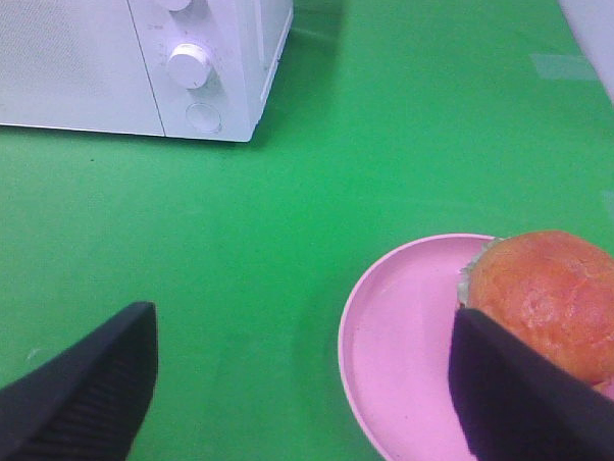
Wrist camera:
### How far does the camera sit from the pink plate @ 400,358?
about 37.8 cm

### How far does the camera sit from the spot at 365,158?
about 52.5 cm

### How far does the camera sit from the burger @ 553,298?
about 28.1 cm

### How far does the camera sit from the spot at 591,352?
about 27.1 cm

